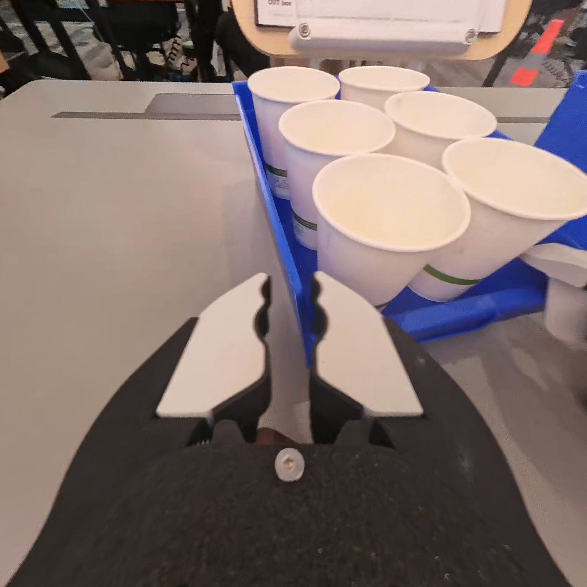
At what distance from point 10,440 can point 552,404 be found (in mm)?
388

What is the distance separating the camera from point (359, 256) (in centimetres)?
13.1

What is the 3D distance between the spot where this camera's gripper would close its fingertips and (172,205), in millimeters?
243

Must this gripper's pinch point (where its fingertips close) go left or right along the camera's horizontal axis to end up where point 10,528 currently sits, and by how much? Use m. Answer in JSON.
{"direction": "left", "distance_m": 0.162}

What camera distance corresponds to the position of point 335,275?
160 mm

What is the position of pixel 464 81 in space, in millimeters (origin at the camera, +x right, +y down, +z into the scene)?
(1847, -2292, 2658)

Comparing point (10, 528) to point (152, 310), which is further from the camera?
point (152, 310)

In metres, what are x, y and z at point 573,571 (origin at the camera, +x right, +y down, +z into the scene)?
(0.156, 0.155, 0.138)

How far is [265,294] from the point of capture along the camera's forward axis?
0.116 m

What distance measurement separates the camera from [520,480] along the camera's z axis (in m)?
0.160

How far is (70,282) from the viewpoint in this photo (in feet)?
0.781

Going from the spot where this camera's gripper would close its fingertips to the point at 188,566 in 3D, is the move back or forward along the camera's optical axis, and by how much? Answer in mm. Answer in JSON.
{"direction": "back", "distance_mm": 106}

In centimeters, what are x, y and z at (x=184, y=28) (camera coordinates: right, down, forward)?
(-103.2, -249.8, 232.5)

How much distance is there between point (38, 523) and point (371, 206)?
0.281m

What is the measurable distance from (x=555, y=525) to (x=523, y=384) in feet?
0.280

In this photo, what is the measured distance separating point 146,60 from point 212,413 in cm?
308.4

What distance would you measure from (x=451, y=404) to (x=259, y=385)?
2.01 inches

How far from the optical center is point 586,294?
15.7 centimetres

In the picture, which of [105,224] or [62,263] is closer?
[62,263]

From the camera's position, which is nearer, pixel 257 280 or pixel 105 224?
pixel 257 280

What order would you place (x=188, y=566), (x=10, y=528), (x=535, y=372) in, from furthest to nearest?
(x=535, y=372)
(x=10, y=528)
(x=188, y=566)

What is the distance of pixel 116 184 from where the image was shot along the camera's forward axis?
32.7cm

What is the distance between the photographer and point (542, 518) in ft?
0.492

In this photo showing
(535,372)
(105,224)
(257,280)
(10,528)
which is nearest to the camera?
(257,280)

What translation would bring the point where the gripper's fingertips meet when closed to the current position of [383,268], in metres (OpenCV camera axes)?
(0.050, -0.004, -0.010)

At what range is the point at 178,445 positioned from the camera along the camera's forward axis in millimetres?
56

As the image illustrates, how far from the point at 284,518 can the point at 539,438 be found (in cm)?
22.8
